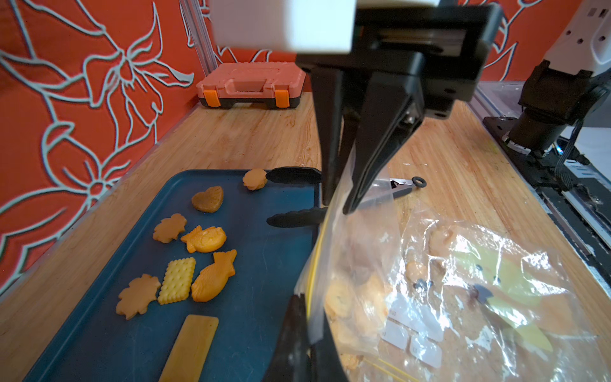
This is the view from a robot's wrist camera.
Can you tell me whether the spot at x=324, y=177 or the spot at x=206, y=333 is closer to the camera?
Pretty sure it's the spot at x=324, y=177.
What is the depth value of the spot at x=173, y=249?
About 29.2 cm from the camera.
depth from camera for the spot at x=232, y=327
Somewhere near 22.5 cm.
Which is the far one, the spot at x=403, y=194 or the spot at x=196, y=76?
My answer is the spot at x=196, y=76.
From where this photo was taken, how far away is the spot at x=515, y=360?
19.6 cm, roughly.
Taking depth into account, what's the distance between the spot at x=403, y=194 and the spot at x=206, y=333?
It's about 31.1 cm.
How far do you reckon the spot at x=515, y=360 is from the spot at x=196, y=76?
That's roughly 84.2 cm.
